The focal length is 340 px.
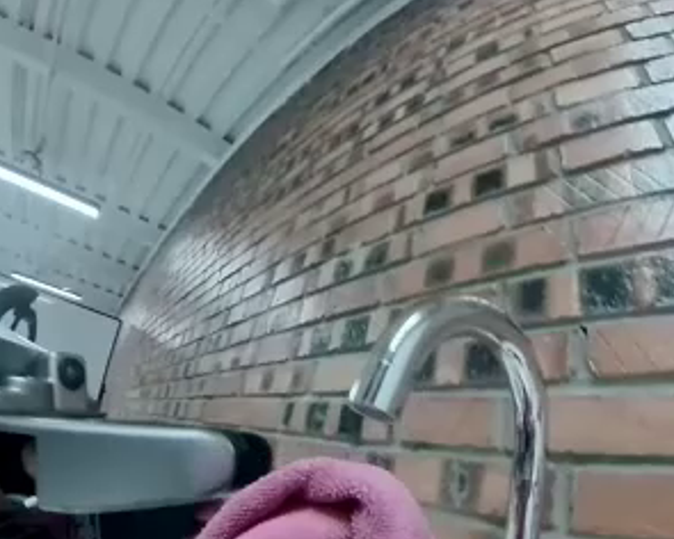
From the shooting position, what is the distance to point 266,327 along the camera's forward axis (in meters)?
0.699

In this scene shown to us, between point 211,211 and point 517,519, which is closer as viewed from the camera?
point 517,519

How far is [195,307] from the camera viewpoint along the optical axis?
120.1 cm

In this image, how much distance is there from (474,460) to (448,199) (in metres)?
0.340

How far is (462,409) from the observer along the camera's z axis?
297mm

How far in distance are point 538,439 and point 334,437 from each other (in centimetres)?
29.7

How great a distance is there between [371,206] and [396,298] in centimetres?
21.6

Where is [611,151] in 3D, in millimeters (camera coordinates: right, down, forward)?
(284, -150, 316)

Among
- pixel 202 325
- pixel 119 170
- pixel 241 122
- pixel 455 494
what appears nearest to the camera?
pixel 455 494

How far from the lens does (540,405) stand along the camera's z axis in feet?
0.578

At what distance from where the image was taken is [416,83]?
2.418ft

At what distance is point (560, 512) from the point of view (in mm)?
181

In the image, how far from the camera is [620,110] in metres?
0.332

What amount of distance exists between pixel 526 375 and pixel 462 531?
17.5 centimetres

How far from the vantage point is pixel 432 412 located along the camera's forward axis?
1.050 ft

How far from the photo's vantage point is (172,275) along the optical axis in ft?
6.123

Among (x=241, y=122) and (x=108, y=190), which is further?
(x=108, y=190)

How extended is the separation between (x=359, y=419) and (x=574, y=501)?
0.264 meters

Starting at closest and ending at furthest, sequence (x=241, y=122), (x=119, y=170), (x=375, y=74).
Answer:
(x=375, y=74) < (x=241, y=122) < (x=119, y=170)

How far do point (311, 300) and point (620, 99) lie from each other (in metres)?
0.535

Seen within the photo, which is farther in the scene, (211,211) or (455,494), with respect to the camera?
(211,211)

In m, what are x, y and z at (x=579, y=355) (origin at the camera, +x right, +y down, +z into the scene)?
(0.203, 0.061, 0.240)

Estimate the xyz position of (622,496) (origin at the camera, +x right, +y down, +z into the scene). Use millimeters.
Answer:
(205, 151, 156)
